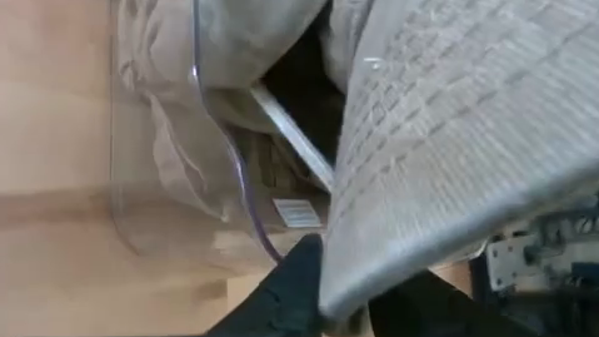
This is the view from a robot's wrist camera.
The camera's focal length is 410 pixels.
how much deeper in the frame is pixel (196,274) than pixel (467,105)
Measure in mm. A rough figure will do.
112 mm.
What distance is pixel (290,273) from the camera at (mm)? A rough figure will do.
81 mm.
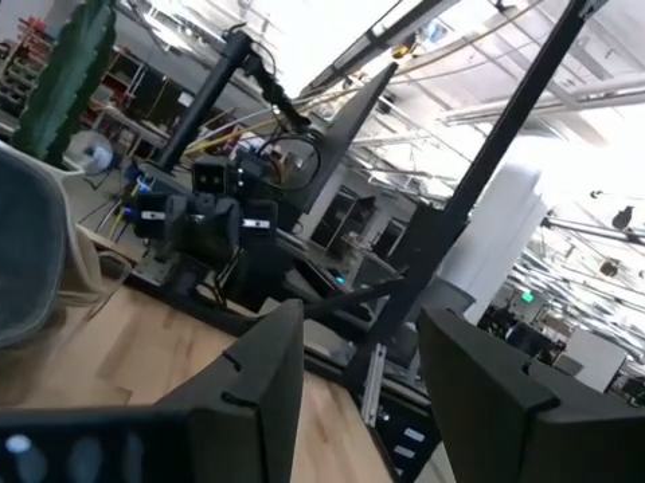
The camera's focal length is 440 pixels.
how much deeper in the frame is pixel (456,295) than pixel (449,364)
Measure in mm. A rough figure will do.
1163 mm.
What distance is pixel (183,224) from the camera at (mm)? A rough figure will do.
541 mm.
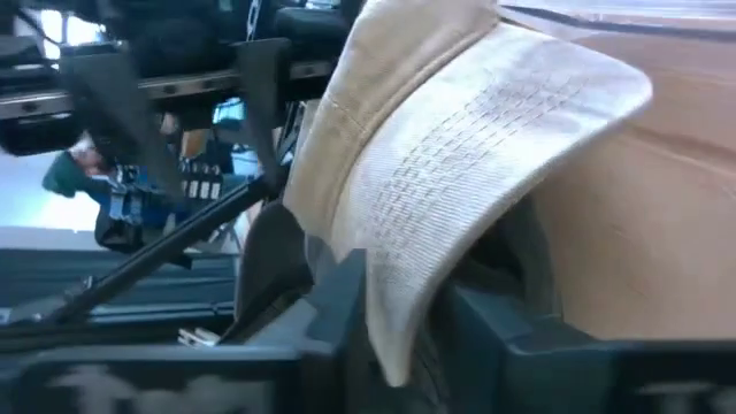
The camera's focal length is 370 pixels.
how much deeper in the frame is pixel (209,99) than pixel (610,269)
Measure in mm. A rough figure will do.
29 mm.
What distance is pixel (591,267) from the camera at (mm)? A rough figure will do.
168 mm.
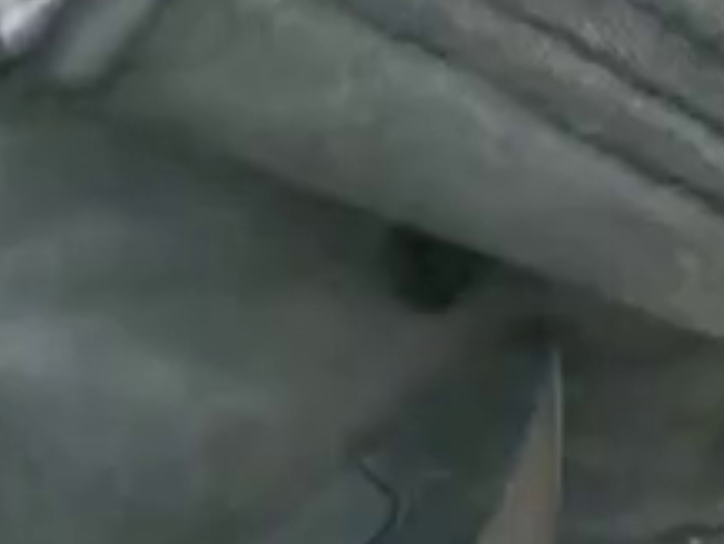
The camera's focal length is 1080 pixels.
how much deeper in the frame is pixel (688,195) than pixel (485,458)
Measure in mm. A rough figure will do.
20 mm.
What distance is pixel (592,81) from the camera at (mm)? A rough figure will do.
94 mm.
